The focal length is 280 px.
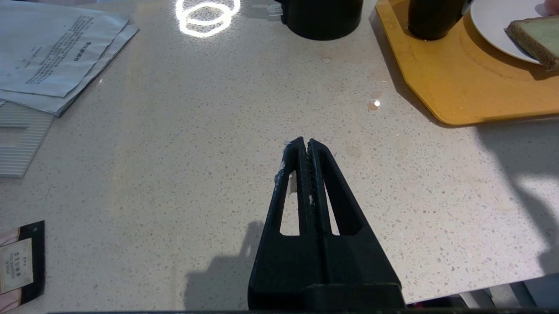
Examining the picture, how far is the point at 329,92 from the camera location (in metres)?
0.425

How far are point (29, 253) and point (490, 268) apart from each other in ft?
1.717

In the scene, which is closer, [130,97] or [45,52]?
[130,97]

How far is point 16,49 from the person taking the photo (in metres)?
0.512

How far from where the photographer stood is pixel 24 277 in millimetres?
320

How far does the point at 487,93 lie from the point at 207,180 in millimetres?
417

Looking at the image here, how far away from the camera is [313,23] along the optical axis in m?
0.456

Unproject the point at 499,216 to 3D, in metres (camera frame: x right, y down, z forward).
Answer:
(0.255, 0.066, 0.324)

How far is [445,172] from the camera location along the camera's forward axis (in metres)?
0.353

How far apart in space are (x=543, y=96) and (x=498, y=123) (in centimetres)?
8.9

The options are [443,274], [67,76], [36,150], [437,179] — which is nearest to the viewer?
[443,274]

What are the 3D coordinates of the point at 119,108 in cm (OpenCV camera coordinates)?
(-24.7, -7.9, 43.2)

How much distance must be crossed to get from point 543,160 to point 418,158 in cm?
15.6

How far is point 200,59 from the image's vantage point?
47.5 centimetres

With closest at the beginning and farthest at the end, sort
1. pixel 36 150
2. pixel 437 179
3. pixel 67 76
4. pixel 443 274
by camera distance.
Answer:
1. pixel 443 274
2. pixel 437 179
3. pixel 36 150
4. pixel 67 76

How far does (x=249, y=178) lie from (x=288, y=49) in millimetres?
244

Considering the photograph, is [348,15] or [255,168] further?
[348,15]

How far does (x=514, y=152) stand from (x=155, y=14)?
0.633 meters

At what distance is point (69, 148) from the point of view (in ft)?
1.319

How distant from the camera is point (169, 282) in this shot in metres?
0.310

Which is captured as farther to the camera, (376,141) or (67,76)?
(67,76)

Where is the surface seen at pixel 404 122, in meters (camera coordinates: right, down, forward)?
(0.174, -0.052, 0.392)

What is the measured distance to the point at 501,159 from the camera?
1.177 ft
